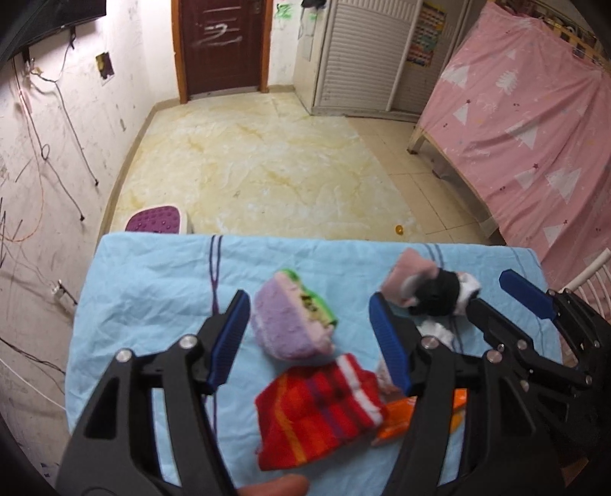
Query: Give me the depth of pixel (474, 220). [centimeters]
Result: 133.2
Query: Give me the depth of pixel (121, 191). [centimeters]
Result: 113.2
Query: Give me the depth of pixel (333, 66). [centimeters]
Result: 145.5
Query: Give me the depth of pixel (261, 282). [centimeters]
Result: 17.6
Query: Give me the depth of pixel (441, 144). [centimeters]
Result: 135.6
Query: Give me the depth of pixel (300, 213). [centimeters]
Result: 120.5
